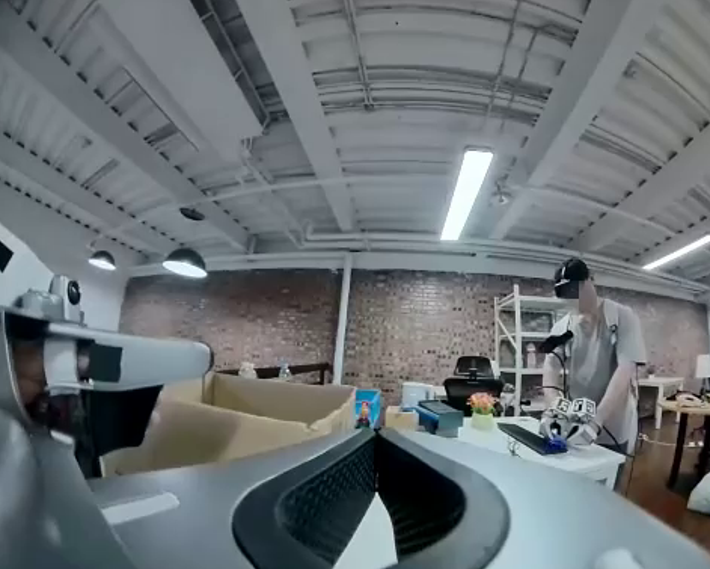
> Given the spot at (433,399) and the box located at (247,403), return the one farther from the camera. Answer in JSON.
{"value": "spot at (433,399)"}
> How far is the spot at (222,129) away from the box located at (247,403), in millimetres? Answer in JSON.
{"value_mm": 1984}
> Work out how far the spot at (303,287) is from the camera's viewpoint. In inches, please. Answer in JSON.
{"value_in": 135.0}
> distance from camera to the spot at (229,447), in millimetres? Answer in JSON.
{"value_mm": 196}
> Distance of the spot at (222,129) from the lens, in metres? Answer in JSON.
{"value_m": 1.524}
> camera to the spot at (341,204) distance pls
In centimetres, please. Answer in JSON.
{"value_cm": 258.9}
